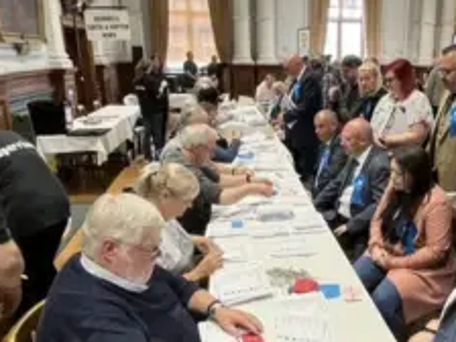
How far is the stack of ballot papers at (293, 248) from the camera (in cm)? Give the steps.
Opposite edges: (270, 248), (315, 245)
Real size ≈ 19.8 cm
Size in pixels = √((315 - 270)² + (248 - 245)²) = 45 px
Focal length ≈ 520 px
Depth = focal length · real size / size in pixels = 520 · 19.8 / 45 = 228.8 cm
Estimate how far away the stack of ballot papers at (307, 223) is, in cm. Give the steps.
Opposite edges: (291, 223), (326, 222)
Real size ≈ 17.6 cm
Size in pixels = √((326 - 291)² + (223 - 222)²) = 35 px
Depth = focal length · real size / size in pixels = 520 · 17.6 / 35 = 261.5 cm
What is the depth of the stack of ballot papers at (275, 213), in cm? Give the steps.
Opposite edges: (256, 212), (293, 211)
Real size ≈ 19.8 cm
Size in pixels = √((293 - 256)² + (212 - 211)²) = 37 px
Depth = focal length · real size / size in pixels = 520 · 19.8 / 37 = 278.3 cm
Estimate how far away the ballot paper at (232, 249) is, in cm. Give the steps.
Opposite edges: (215, 243), (251, 243)
Real size ≈ 16.2 cm
Size in pixels = 251 - 215 = 36 px
Depth = focal length · real size / size in pixels = 520 · 16.2 / 36 = 234.0 cm
